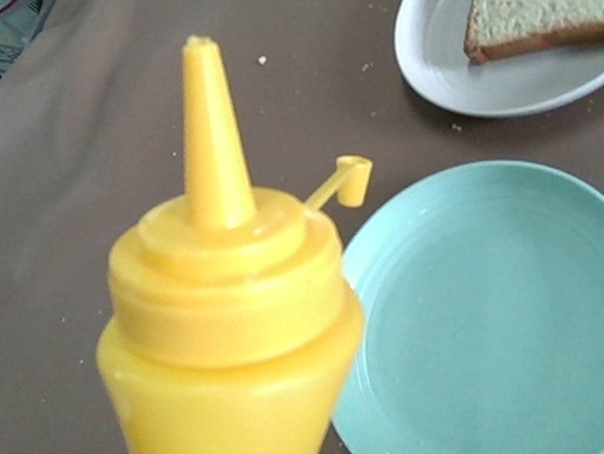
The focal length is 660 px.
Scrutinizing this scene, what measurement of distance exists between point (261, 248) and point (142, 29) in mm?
749

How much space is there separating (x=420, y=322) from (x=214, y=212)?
325mm

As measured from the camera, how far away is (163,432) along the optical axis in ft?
0.32

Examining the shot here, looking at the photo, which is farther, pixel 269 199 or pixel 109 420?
pixel 109 420

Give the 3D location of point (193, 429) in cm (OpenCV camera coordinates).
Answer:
(-1.6, 3.0, 9.7)

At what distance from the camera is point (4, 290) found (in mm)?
708

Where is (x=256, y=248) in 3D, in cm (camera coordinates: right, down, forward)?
(-0.7, 0.3, 9.5)

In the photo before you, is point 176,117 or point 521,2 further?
point 176,117

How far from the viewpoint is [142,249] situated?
99mm

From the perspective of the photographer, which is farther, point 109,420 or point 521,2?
point 109,420

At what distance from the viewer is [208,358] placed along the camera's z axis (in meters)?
0.10

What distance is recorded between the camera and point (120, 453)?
51.1 centimetres

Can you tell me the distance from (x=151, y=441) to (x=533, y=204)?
328 mm

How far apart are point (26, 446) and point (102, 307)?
5.28 inches

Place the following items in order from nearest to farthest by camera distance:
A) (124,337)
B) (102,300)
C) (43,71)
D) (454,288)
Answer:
(124,337), (454,288), (102,300), (43,71)

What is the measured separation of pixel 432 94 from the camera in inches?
17.85

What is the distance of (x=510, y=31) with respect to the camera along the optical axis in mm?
435

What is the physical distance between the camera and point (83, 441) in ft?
1.77

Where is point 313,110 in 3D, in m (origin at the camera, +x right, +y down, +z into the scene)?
(0.010, -0.098, 0.549)

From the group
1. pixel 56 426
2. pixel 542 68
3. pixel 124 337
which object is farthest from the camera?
pixel 56 426

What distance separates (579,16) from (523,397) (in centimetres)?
23.9

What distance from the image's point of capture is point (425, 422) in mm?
375
